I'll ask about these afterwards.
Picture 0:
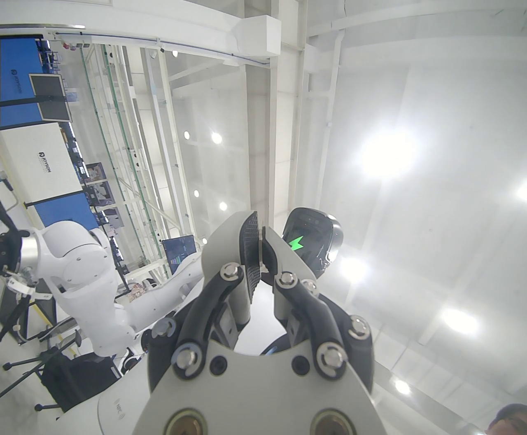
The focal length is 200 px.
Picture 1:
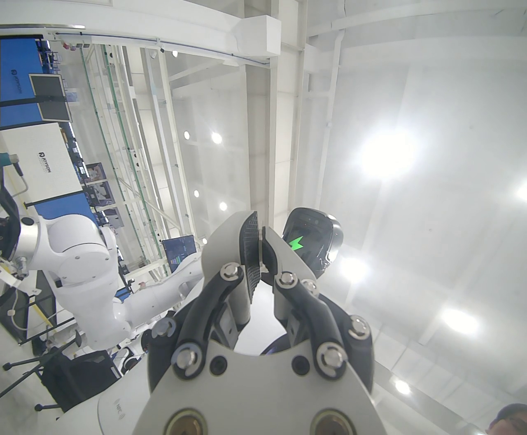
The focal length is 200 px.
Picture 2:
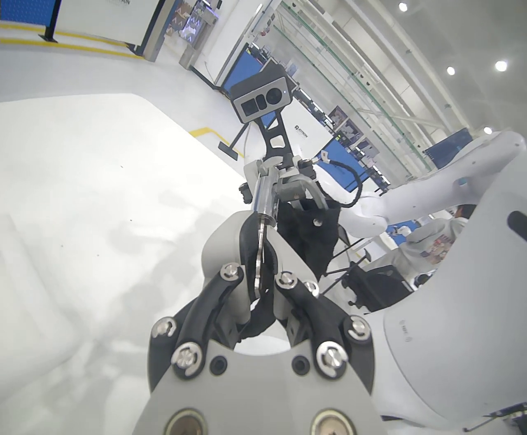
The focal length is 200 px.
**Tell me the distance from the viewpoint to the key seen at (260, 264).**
0.12 m

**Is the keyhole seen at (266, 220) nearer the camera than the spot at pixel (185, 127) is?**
yes

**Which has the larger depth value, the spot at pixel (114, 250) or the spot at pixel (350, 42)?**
the spot at pixel (350, 42)

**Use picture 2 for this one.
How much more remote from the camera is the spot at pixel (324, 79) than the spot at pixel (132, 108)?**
4.55 m

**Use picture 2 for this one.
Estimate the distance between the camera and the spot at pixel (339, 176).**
3.99 m

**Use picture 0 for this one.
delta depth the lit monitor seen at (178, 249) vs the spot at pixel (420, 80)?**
2.63 m

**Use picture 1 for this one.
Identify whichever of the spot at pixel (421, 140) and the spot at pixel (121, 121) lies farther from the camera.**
the spot at pixel (121, 121)

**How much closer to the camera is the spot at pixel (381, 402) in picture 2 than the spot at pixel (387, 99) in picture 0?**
2.65 m

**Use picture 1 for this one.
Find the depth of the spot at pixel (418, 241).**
2.99 m

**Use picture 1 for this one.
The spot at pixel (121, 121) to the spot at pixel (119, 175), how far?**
1.53 m

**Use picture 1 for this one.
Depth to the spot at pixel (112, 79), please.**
4.61 m

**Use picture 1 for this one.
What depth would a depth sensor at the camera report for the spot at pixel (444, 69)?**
2.14 m

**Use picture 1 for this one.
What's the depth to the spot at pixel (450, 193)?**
2.52 m

